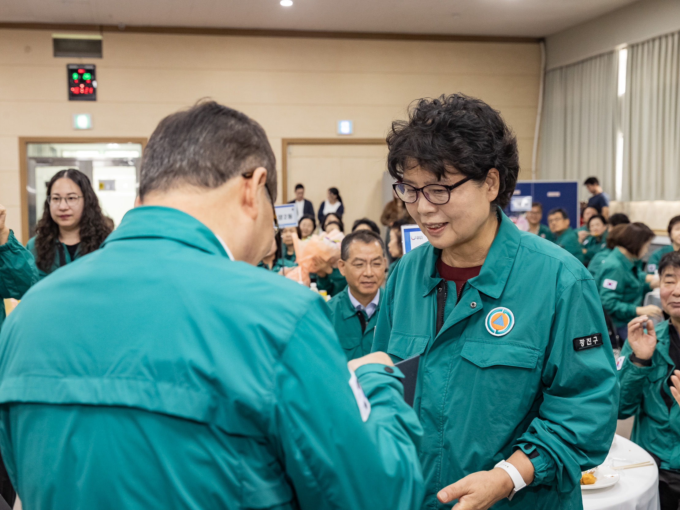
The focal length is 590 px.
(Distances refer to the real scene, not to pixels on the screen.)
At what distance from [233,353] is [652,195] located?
9222mm

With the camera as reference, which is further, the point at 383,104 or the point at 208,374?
the point at 383,104

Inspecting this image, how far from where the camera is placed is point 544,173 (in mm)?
10903

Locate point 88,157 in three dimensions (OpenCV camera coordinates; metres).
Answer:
(-4.02, -1.56, 9.32)

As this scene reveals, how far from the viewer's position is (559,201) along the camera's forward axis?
8471 mm

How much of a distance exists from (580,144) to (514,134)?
9.33 meters

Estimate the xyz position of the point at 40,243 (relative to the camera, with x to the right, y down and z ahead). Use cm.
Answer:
(-159, -6, 309)

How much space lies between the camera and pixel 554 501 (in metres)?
1.38

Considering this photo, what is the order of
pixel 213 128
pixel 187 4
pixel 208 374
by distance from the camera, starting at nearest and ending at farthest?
pixel 208 374, pixel 213 128, pixel 187 4

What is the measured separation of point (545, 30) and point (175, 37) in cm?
619

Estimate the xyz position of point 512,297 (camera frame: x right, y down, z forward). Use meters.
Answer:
(0.40, 0.10, 1.38)

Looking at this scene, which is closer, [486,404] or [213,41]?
[486,404]

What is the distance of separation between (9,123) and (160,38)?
2.69 meters

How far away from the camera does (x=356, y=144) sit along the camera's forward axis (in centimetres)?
1015

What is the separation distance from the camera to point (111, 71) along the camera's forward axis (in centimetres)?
926

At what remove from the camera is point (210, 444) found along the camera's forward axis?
0.71 metres

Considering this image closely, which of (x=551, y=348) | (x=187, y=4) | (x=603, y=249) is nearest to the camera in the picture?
(x=551, y=348)

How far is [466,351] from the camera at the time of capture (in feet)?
4.51

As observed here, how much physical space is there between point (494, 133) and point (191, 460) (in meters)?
1.06

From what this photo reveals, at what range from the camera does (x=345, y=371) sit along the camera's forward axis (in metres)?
0.76

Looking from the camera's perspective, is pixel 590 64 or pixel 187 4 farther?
pixel 590 64

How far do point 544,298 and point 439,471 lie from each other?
0.47 m

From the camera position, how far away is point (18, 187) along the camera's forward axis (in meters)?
9.05
